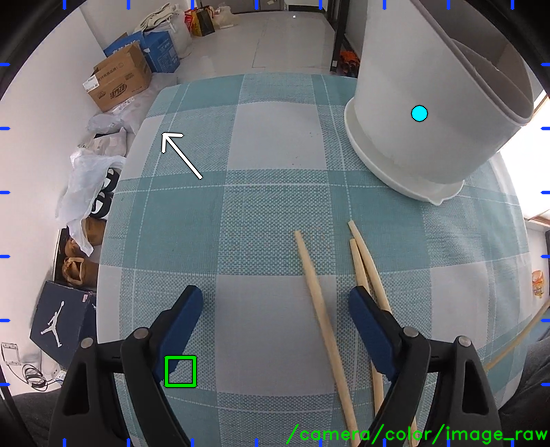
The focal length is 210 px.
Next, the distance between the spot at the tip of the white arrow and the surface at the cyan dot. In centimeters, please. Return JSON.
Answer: {"result_cm": 18.7}
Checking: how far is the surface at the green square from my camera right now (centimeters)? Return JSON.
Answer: {"result_cm": 10.2}
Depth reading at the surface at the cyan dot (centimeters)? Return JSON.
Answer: {"result_cm": 6.9}
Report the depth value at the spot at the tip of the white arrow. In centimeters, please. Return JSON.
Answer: {"result_cm": 15.3}
